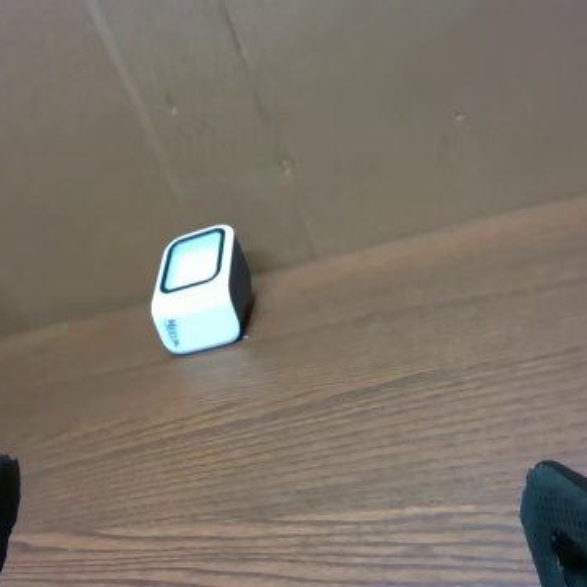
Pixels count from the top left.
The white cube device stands 86 mm high.
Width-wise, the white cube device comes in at 108 mm.
